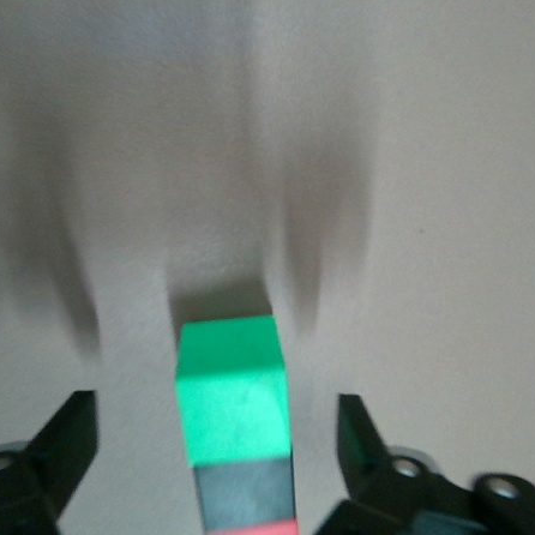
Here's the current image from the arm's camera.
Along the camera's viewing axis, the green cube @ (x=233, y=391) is one hundred thirty-six millimetres out.
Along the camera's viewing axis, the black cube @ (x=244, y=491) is one hundred forty-eight millimetres out.
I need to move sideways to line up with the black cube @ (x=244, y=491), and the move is nine millimetres right.
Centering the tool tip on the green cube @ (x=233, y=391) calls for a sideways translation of six millimetres right.
